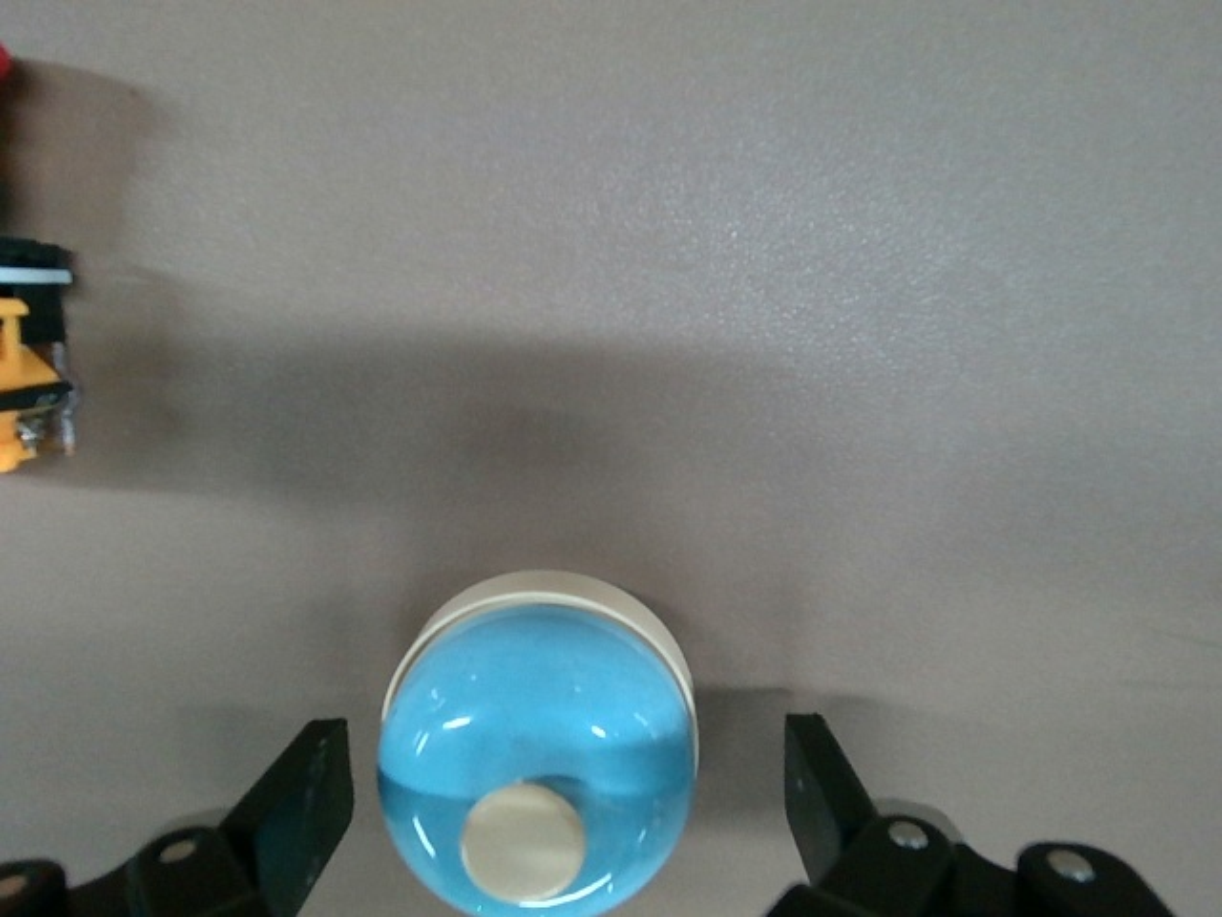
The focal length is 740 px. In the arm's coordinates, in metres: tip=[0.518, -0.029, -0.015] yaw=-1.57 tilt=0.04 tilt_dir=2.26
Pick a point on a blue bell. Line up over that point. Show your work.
Blue bell: pixel (539, 738)
Spot straight below the gripper: (566, 730)
Error right in the image: about 0.000 m
Error up in the image: about 0.021 m
Image right, in the arm's axes = (cos(yaw), sin(yaw)) = (cos(-1.57), sin(-1.57)) = (0.001, -1.000)
Image up, in the arm's axes = (-sin(yaw), cos(yaw)) = (1.000, 0.001)
Move = error right * image right + error up * image up = 0.000 * (0.001, -1.000) + 0.021 * (1.000, 0.001) = (0.021, 0.000) m
Goal = tip + move = (0.518, -0.029) + (0.021, 0.000) = (0.539, -0.029) m
Length of the move = sqrt(0.021^2 + 0.000^2) = 0.021 m
Lined up before the move (within 0.02 m)? 0.021 >= 0.02, so no
